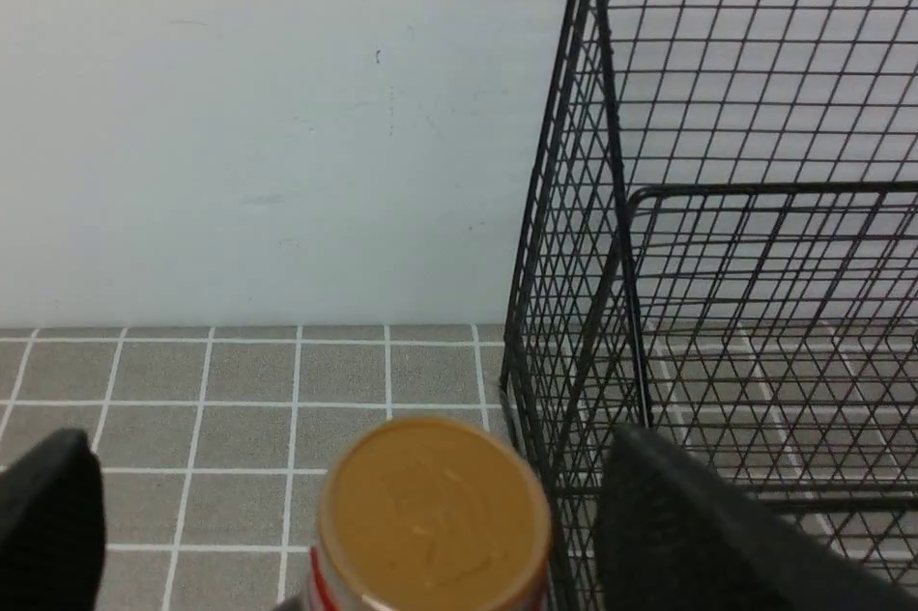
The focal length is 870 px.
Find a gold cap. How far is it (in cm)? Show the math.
Location: (432, 503)
Endpoints: (319, 513), (549, 513)
Apparent size = 549 − 319 = 230 px
Real size ≈ 3.2 cm
Depth = focal length × real size / apparent size = 870 × 3.2 / 230 = 12.1 cm
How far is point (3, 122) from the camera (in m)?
0.408
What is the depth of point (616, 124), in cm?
26.7
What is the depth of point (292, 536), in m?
0.403
